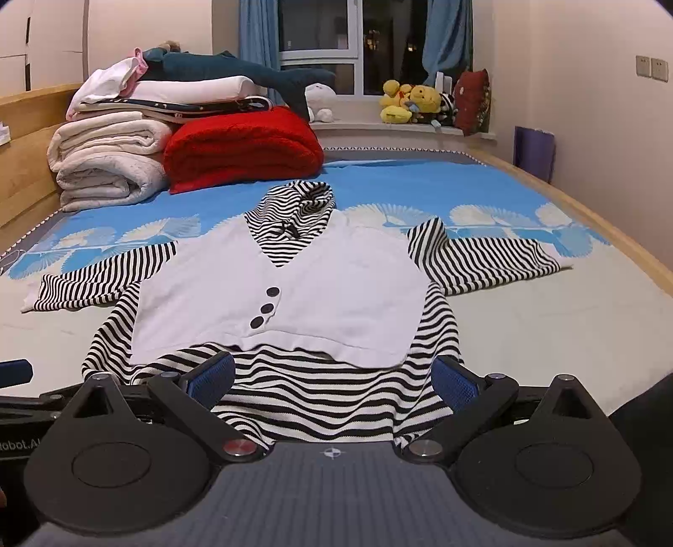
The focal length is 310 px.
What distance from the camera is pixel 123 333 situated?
37.8 centimetres

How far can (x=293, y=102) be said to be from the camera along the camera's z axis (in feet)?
3.631

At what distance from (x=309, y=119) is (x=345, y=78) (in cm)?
124.4

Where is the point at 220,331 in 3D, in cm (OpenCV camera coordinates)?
(-15.5, 6.8, 40.5)

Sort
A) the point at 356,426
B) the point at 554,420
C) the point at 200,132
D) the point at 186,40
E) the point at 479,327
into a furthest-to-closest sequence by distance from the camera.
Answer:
1. the point at 186,40
2. the point at 200,132
3. the point at 479,327
4. the point at 356,426
5. the point at 554,420

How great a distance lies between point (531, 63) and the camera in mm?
1153

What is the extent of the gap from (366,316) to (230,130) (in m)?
0.828

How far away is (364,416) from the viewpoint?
29.0 centimetres

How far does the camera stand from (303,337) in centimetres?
39.5

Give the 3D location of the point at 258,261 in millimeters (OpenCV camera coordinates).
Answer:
(-141, -38, 569)

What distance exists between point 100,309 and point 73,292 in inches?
3.70

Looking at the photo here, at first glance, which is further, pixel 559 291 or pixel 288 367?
pixel 559 291

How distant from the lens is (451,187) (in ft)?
3.218

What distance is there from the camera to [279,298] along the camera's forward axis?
0.469 m

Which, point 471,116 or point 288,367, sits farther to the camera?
point 471,116

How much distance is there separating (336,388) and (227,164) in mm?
935

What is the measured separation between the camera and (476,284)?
1.626ft

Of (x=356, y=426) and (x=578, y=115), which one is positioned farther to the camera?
(x=578, y=115)

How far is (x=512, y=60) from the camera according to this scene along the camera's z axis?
118.6 centimetres

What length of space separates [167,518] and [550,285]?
63.3 cm

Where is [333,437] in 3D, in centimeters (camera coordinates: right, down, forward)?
(-0.2, 15.1, 27.9)

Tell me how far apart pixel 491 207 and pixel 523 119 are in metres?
1.019

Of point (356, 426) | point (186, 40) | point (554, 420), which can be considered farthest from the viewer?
point (186, 40)
